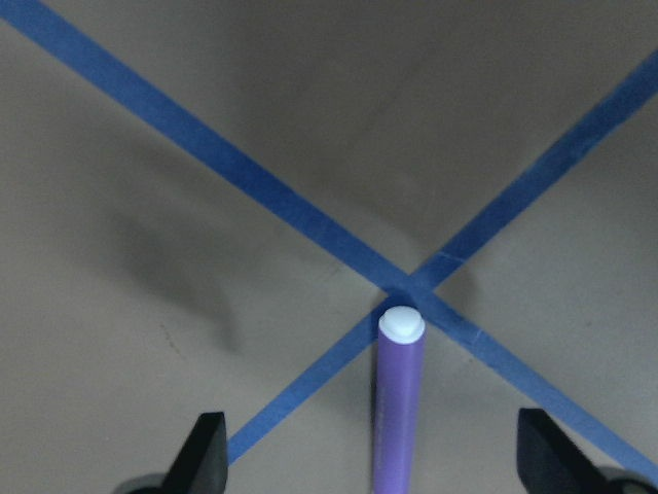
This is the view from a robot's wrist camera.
Along the viewing direction, how far away is the spot at pixel 93,365 in m?

Roughly 0.177 m

Which is farther away in this picture, the spot at pixel 150,32 or the spot at pixel 411,421?

The spot at pixel 411,421

How much farther off is the spot at pixel 512,374 than the spot at pixel 370,172 in m?

Roughly 0.040 m

From the camera, how far is the spot at pixel 408,78 in m?

Roughly 0.128 m

how far away is the spot at pixel 341,125 from the camera in this shot
Report lengths in m.

Roughly 0.134 m

Next, the distance between the spot at pixel 512,374 and the spot at pixel 93,365. Report lengths in m.

Roughly 0.157 m

